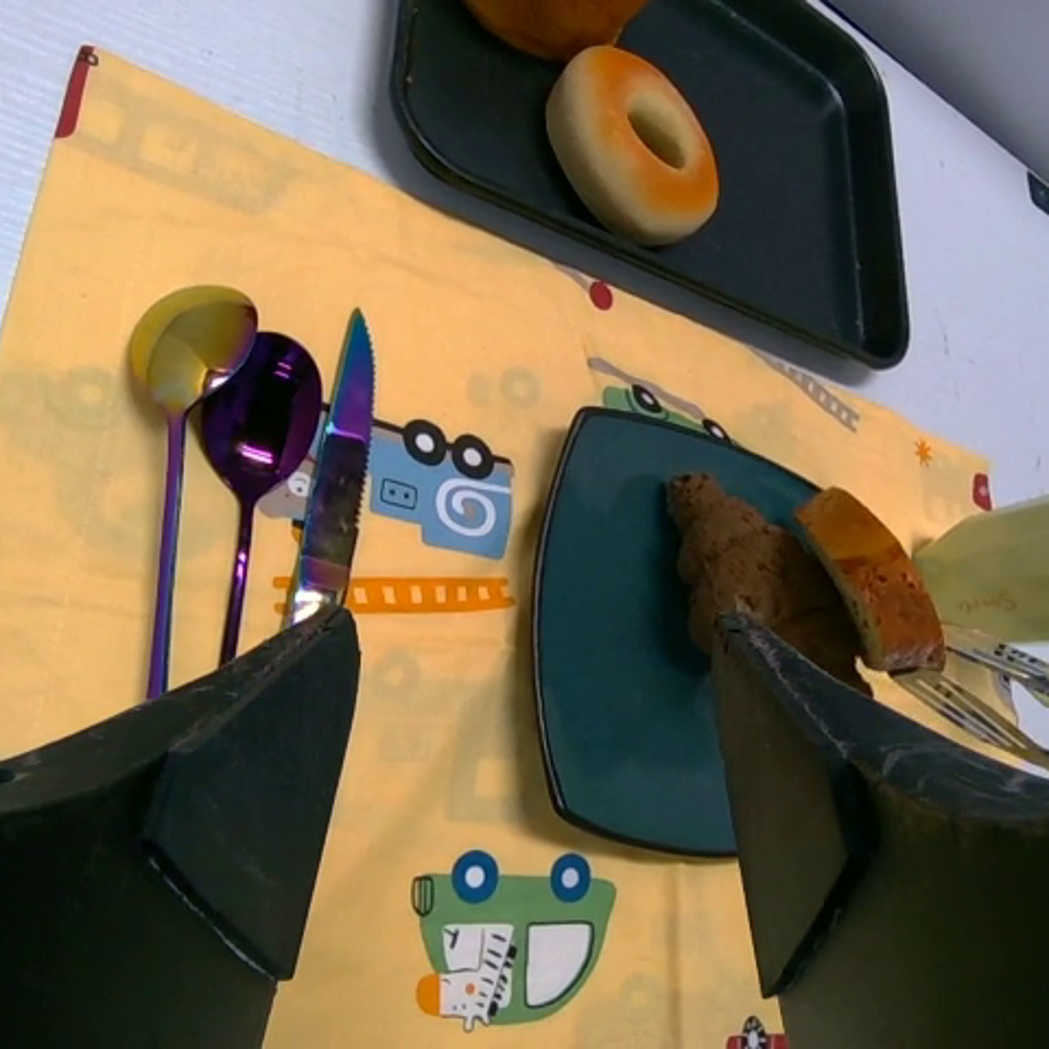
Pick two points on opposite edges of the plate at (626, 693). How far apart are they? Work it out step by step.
Actual size ≈ 18.3 cm
Edge pixels: (606, 835), (696, 430)
Size in pixels = √((696 - 606)² + (835 - 430)²) = 415 px
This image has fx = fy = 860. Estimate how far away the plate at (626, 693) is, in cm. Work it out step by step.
Distance from the camera = focal length × actual size / size in pixels = 860 × 18.3 / 415 = 37.9 cm
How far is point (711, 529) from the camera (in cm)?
36.1
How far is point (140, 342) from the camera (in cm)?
27.9
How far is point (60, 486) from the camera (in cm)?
26.2
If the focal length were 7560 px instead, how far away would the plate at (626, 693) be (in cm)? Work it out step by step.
Distance from the camera = focal length × actual size / size in pixels = 7560 × 18.3 / 415 = 333.4 cm
